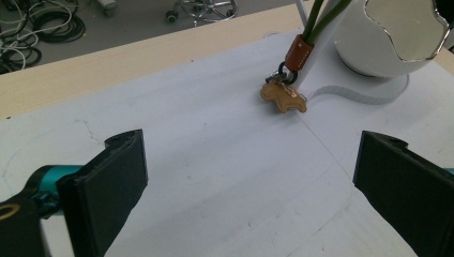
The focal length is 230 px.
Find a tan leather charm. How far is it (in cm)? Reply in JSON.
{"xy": [300, 50], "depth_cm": 23.2}
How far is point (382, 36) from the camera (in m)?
0.260
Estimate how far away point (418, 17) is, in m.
0.312
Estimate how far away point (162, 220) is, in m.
0.200
